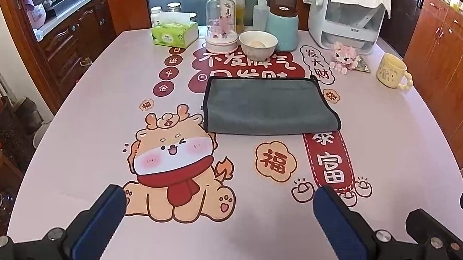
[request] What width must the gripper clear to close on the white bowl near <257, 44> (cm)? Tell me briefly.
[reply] It measures about 10cm.
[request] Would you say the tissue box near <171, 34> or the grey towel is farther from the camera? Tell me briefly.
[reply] The tissue box, it's more distant.
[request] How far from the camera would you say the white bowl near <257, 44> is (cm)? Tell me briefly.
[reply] 63cm.
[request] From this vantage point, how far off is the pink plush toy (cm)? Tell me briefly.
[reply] That's 58cm.
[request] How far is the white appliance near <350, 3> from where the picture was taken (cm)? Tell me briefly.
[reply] Somewhere near 52cm.
